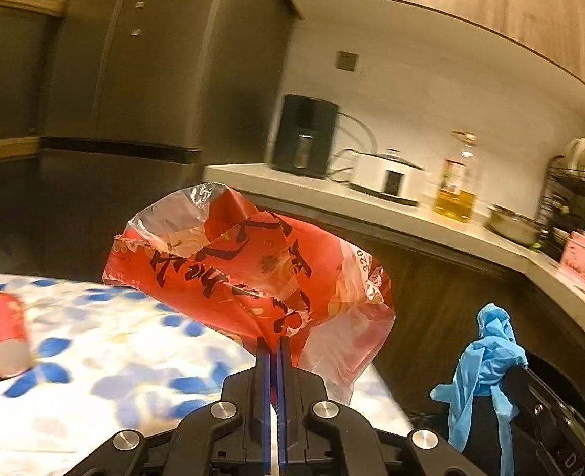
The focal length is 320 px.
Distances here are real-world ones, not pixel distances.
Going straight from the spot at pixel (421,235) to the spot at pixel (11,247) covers 1.52 m.
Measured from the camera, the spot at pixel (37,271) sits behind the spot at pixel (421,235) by 0.21 m.
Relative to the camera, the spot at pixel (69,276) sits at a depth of 0.96 m.
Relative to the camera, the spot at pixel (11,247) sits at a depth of 0.93 m.
